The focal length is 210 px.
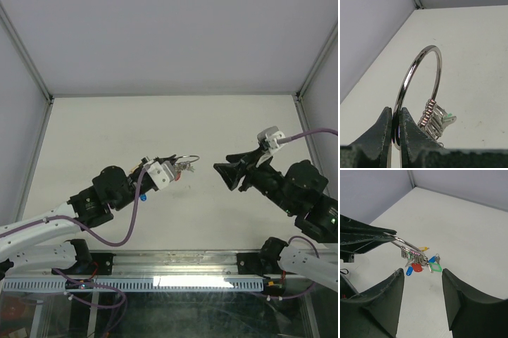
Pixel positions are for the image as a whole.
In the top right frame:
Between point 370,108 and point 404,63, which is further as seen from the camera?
point 404,63

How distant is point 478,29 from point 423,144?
2.039ft

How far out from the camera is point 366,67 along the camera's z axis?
77.2cm

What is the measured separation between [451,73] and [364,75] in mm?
337

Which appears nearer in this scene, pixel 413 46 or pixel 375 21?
pixel 413 46

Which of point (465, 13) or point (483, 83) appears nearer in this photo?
point (483, 83)

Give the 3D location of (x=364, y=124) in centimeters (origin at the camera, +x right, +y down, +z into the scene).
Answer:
(-17.8, 12.0, 59.3)

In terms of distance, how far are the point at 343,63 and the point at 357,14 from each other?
0.181 metres

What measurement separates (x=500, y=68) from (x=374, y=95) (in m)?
0.376

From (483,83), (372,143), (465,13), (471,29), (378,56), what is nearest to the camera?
(372,143)

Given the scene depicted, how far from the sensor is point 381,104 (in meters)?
0.616

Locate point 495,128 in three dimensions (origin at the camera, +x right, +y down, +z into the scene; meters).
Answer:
(0.146, 0.092, 0.443)

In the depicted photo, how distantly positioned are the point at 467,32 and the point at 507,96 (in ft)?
0.880

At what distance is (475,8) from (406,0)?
31.8 centimetres

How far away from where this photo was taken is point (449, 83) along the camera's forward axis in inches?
22.24

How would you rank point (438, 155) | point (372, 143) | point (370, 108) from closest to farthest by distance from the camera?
1. point (438, 155)
2. point (372, 143)
3. point (370, 108)

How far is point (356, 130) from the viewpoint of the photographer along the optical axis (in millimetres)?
590

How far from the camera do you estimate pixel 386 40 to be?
838 millimetres

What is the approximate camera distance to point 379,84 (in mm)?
677

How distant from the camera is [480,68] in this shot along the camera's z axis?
55.4cm

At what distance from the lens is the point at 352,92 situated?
711 millimetres

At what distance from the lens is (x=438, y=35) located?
2.339 ft

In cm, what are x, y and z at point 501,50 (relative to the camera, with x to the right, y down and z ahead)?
(20.0, -8.6, 56.4)
